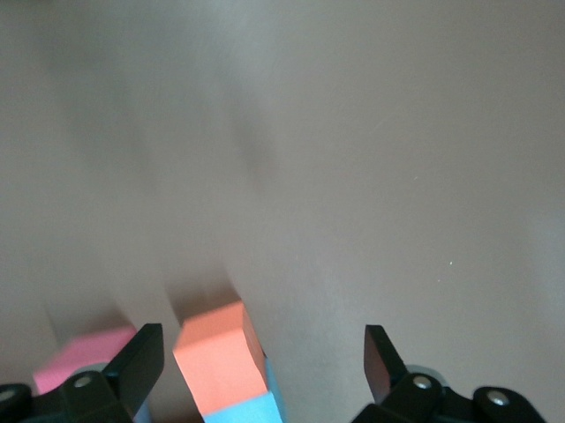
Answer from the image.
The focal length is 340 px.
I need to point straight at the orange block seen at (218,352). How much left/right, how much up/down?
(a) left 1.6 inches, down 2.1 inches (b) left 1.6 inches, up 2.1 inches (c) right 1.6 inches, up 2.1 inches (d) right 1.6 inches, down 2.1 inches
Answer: a
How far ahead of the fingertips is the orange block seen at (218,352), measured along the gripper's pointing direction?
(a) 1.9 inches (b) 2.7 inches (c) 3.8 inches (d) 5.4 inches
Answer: c
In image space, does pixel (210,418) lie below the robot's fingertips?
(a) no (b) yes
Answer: b
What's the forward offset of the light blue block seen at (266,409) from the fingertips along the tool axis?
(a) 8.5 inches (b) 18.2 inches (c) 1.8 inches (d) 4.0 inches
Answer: d
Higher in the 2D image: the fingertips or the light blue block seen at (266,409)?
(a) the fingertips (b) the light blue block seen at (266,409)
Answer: a
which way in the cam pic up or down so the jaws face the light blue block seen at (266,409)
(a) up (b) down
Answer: b
